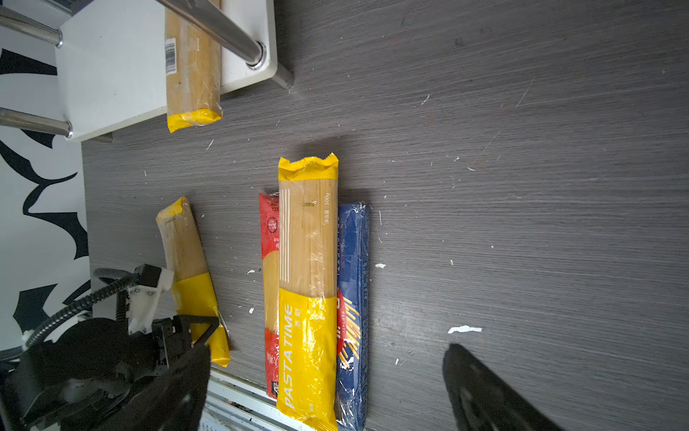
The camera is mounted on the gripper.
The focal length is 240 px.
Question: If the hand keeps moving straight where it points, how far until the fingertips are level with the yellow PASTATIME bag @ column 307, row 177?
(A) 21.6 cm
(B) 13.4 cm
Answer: A

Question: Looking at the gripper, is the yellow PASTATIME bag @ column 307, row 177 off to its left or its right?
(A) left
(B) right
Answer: A

